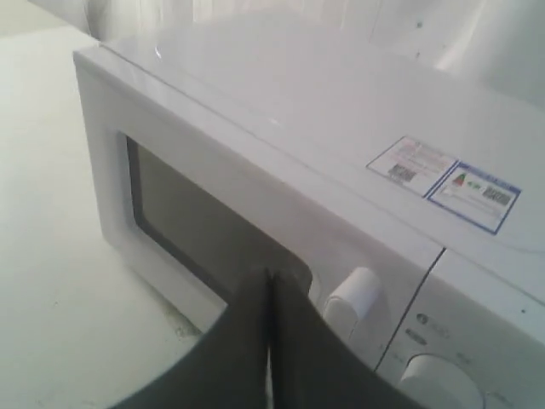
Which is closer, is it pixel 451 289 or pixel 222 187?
pixel 451 289

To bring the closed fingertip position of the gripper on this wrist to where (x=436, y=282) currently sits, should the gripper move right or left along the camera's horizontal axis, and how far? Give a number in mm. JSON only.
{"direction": "right", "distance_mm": 88}

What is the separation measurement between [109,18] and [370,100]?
3.168 ft

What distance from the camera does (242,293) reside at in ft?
0.323

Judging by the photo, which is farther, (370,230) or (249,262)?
(249,262)

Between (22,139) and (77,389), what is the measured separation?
1.578 feet

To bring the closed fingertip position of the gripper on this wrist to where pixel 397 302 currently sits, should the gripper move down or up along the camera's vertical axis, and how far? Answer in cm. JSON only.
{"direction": "down", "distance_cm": 3.5}

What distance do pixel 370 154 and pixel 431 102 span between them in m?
0.124

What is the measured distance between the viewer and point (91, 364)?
43.0 centimetres

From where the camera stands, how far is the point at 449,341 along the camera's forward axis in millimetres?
234

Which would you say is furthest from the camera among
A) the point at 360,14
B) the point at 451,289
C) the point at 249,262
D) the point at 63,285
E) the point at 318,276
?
the point at 360,14

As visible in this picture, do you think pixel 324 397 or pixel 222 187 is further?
pixel 222 187

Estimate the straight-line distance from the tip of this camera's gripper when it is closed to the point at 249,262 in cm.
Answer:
23.7

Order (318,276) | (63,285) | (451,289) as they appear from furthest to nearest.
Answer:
(63,285) > (318,276) > (451,289)

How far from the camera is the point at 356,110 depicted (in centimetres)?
36.0

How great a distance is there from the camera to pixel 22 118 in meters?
0.773

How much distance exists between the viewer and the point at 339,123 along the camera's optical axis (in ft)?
1.110

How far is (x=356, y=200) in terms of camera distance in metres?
0.264

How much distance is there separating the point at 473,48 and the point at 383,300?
45.9cm

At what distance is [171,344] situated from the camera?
0.456 metres

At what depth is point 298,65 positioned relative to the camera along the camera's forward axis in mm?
423

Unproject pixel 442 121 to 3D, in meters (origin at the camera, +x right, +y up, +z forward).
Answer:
(0.147, 0.056, 0.363)

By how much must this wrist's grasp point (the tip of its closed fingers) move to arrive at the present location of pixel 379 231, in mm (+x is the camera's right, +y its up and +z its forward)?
(63, 6, 125)

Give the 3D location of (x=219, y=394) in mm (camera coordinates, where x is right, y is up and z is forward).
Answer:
(-7, -30, 60)

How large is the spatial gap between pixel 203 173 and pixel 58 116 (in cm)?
59.8

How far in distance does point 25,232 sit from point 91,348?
0.685 ft

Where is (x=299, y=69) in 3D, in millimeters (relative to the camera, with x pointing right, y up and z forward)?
(28, 116, 415)
